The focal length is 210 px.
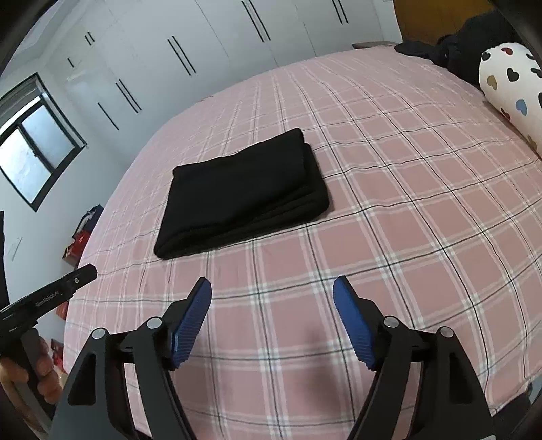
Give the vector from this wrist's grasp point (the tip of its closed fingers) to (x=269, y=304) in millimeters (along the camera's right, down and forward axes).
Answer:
(-5, 59, 117)

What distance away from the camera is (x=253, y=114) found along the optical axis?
1.994 ft

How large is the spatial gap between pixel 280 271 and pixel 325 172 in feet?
0.613

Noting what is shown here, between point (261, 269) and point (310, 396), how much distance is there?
176mm

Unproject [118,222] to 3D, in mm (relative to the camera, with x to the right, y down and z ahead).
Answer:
(-524, -15, 570)

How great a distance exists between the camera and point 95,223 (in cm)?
135.9

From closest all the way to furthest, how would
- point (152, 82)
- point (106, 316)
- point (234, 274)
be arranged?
point (234, 274) → point (106, 316) → point (152, 82)

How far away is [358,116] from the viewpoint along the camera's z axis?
41.4 centimetres

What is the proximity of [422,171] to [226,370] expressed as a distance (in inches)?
16.15

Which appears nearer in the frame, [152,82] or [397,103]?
[397,103]

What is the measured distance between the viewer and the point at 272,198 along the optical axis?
0.287 m

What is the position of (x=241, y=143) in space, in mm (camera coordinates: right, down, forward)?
(-83, -217, 512)

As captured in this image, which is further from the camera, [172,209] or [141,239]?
[141,239]

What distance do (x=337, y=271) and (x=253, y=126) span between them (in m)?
0.484

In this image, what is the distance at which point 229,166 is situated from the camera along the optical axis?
37.2 cm

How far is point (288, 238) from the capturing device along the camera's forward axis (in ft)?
0.964

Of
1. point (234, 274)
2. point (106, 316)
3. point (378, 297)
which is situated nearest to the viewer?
point (378, 297)

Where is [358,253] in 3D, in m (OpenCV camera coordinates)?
(0.105, 0.032, 0.243)

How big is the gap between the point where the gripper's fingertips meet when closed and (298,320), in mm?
120

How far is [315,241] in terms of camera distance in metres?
0.275

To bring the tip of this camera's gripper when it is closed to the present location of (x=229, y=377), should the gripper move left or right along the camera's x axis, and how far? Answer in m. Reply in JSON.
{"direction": "left", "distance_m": 0.055}

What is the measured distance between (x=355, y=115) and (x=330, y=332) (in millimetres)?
459

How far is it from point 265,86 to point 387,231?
892 mm

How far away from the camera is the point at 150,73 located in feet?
4.602

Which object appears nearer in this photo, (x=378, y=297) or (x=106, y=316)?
(x=378, y=297)

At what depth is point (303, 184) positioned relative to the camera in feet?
0.921

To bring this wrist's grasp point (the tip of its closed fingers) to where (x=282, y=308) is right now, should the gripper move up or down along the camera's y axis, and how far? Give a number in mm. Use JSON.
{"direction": "down", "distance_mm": 61}
